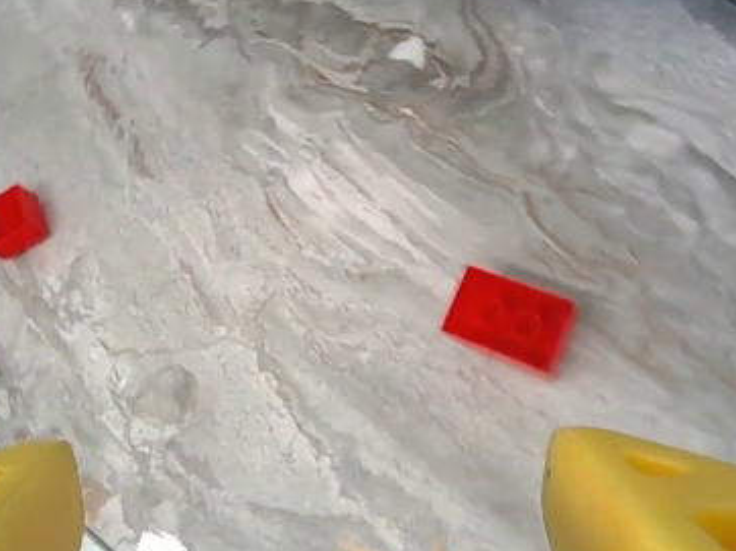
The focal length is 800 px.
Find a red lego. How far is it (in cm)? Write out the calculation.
Location: (509, 316)
Edges: (454, 295), (568, 342)
Apparent span = sqrt((568 - 454)^2 + (342 - 295)^2) = 123 px
True span: about 5.0 cm
Depth = focal length * true span / apparent span = 800 * 5.0 / 123 = 32.5 cm
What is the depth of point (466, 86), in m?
0.409
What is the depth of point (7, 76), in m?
0.546
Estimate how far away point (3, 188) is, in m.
0.503
